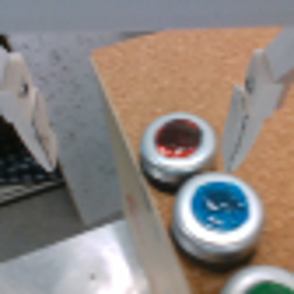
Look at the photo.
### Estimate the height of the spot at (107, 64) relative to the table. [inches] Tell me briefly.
Relative to the table, the height of the spot at (107, 64) is 0.0 inches.

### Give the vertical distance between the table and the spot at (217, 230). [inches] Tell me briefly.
Measured up from the table, the spot at (217, 230) is at 1.6 inches.

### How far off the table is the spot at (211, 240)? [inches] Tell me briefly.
Measured up from the table, the spot at (211, 240) is at 1.5 inches.

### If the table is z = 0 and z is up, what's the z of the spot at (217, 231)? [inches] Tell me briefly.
Relative to the table, the height of the spot at (217, 231) is 1.6 inches.

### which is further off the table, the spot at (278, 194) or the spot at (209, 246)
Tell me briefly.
The one that's higher is the spot at (209, 246).

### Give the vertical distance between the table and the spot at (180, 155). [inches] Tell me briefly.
Measured up from the table, the spot at (180, 155) is at 1.5 inches.

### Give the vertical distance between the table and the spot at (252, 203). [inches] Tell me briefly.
Relative to the table, the height of the spot at (252, 203) is 1.5 inches.

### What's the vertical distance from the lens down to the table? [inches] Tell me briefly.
The camera is 11.1 inches above the table.

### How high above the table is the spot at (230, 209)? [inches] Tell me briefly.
Relative to the table, the height of the spot at (230, 209) is 1.6 inches.

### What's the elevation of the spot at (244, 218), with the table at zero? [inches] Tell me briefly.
Measured up from the table, the spot at (244, 218) is at 1.5 inches.

